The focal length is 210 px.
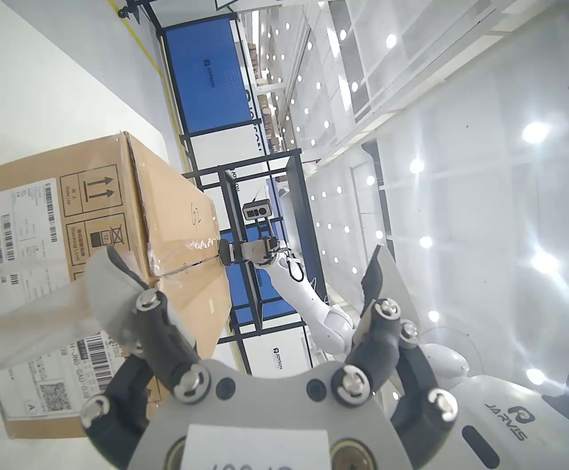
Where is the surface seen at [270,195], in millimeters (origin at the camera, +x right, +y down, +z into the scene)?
(-29, -629, 3086)

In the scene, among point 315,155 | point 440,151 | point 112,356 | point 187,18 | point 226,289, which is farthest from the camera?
point 315,155

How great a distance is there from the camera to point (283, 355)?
3163 millimetres

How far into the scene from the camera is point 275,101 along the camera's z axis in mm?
5074

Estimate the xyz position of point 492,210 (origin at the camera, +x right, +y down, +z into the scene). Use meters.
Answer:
(3.937, -0.508, 3.549)

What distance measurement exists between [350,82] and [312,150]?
1.672 m

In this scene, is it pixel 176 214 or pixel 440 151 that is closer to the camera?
pixel 176 214

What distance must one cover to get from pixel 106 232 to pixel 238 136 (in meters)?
3.156

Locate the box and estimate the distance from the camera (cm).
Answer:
(89, 214), 15.6 cm

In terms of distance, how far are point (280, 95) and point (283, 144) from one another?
113.5cm

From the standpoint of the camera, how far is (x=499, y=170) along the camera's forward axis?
3341 mm

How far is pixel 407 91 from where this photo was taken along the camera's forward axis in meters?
3.903

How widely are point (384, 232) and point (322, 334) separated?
527.7cm

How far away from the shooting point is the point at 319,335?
2.011 feet

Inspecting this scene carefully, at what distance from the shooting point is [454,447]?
0.945 feet

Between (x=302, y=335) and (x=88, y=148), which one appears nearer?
(x=88, y=148)

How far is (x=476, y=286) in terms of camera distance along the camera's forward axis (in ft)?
12.540

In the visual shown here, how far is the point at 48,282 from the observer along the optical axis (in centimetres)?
15.2
